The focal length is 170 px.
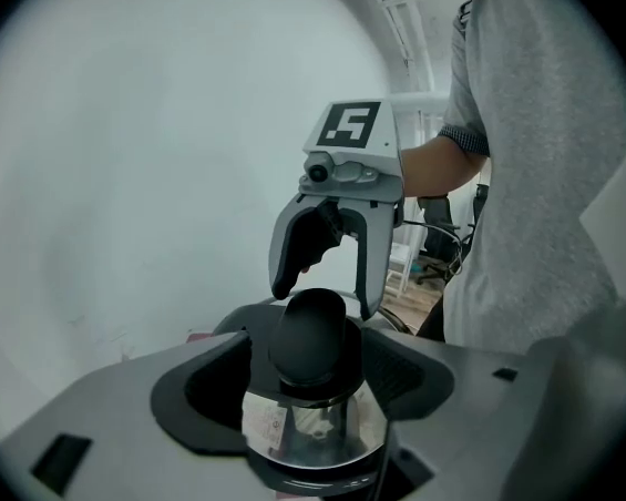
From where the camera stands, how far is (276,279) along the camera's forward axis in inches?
5.66

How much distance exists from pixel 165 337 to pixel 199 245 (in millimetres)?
295

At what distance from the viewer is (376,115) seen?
0.381 ft

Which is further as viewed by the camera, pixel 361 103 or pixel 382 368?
pixel 361 103

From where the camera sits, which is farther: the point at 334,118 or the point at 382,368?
the point at 334,118

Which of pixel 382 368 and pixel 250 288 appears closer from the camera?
pixel 382 368

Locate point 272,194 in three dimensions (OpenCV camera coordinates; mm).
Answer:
(-140, -193, 546)

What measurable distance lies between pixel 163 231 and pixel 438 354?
0.496 meters

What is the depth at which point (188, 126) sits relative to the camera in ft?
0.974

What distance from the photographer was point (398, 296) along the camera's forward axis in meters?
1.575

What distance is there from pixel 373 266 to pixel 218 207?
1.482 feet

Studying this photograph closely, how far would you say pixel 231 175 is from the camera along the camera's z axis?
1.398 ft

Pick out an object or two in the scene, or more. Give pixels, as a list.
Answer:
- rounded black knob (316, 336)

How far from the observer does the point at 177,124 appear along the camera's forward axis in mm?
274

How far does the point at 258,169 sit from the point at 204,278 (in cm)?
38.0

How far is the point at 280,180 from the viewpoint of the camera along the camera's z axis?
1.837 feet

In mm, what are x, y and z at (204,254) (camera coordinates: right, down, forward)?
(-304, 11, 415)

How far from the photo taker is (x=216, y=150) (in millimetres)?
374
